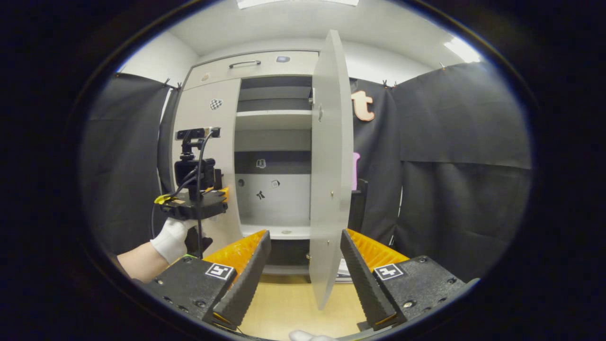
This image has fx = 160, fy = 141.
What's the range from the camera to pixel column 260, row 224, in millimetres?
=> About 724 millimetres from the camera.
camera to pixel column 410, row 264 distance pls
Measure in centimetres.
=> 6.6 centimetres from the camera.
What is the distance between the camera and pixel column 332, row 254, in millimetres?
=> Approximately 213 millimetres.
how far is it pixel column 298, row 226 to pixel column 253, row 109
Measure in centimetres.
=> Just about 68.1 centimetres.
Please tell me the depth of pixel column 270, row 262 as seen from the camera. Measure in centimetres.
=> Its depth is about 69.2 centimetres.
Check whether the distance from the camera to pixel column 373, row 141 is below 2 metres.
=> yes
